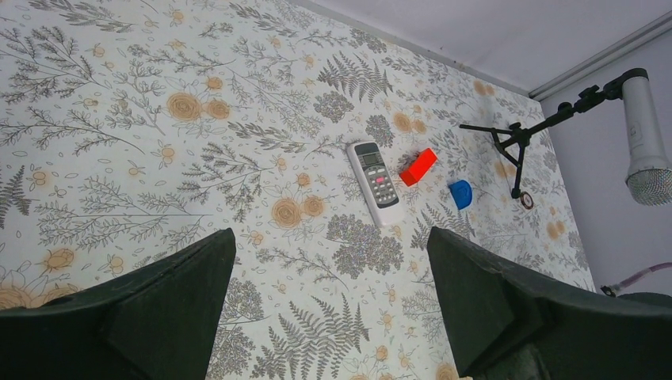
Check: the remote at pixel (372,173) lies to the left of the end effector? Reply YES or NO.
NO

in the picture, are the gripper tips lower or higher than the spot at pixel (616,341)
higher

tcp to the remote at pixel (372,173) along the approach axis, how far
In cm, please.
27.0 cm

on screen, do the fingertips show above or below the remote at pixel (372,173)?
below

